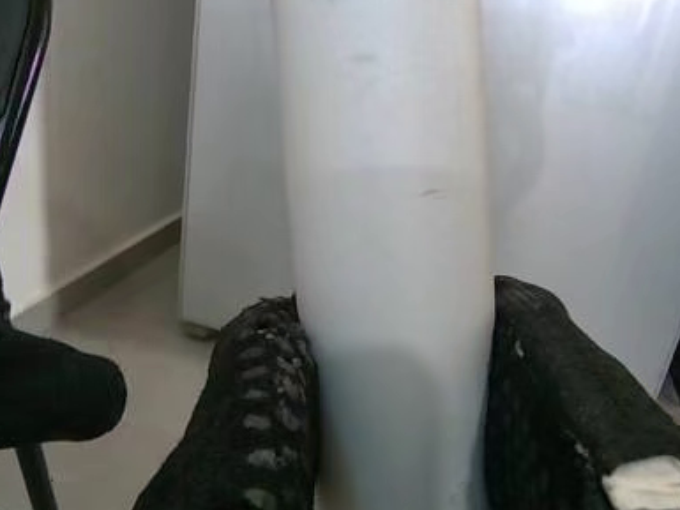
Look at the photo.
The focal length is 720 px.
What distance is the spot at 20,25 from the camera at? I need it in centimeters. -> Depth: 49.5 centimeters.
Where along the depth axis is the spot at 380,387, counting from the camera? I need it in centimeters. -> Maybe 8.0 centimeters.
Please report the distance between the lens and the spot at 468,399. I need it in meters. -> Maybe 0.081 meters.
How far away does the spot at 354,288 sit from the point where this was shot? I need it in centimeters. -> About 8.0 centimeters from the camera.
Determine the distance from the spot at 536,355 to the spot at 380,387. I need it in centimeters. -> roughly 1.7 centimeters
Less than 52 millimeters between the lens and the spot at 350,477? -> no
